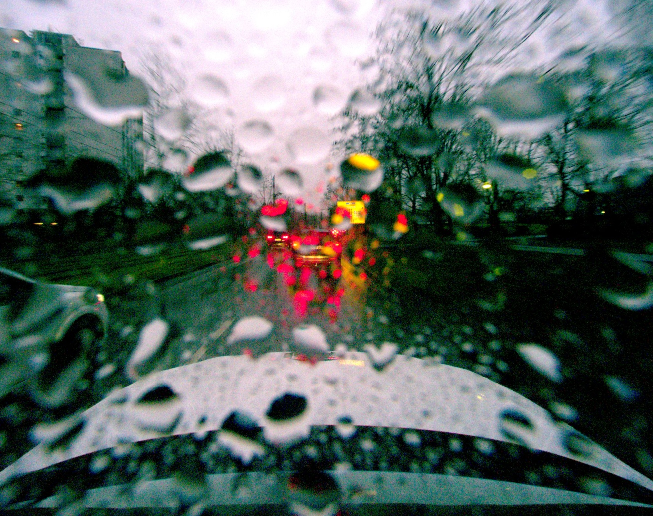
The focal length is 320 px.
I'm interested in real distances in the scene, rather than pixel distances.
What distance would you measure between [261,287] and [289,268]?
2.35 meters

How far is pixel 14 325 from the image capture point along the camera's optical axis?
2600mm

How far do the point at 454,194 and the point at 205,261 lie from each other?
35.0 m

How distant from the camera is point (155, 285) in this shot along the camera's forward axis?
9.34 m

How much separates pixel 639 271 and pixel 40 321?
489 inches

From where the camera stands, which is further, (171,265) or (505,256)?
(505,256)

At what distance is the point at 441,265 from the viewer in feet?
38.4

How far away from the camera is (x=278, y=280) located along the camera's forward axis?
11.0m

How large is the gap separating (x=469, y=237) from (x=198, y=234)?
51.0 m

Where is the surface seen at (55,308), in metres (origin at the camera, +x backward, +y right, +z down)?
(-2.96, -2.59, 0.48)

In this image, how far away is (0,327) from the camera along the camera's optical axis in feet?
8.11

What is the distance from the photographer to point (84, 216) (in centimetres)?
3968

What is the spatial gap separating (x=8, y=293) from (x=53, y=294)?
12.9 inches

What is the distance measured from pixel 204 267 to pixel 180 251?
11293 millimetres

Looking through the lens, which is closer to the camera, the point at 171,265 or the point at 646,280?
the point at 646,280

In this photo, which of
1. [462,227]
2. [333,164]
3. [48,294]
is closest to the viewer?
[48,294]

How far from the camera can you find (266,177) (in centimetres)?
3487

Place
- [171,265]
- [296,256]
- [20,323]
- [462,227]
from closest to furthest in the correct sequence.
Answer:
[20,323] < [296,256] < [171,265] < [462,227]

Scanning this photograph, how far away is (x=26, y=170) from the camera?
2271 inches

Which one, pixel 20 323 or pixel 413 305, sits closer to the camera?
pixel 20 323

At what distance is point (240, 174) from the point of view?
2280 cm

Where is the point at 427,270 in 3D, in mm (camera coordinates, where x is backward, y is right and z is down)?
(-10420, 3096, 362)

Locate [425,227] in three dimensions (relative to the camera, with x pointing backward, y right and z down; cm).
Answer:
(-5300, 1572, -497)
